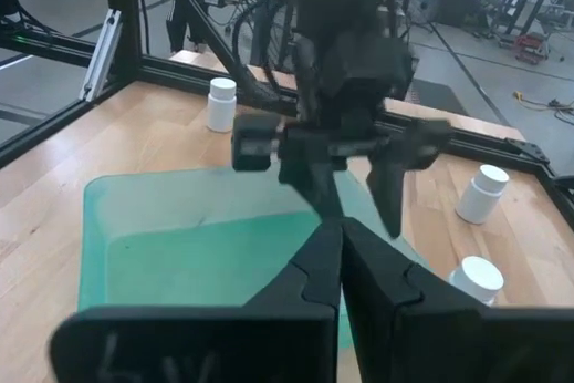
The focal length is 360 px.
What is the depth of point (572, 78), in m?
4.237
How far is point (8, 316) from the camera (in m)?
0.269
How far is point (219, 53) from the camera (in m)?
0.578
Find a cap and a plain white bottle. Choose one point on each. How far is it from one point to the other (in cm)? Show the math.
Cap: pixel (490, 178), depth: about 44.3 cm
Plain white bottle: pixel (222, 85), depth: about 50.2 cm
Gap across the image: about 36.6 cm
Depth gap = 50.2 - 44.3 = 5.9 cm
Total distance = sqrt(gap across the image^2 + depth gap^2) = sqrt(36.6^2 + 5.9^2) = 37.1 cm
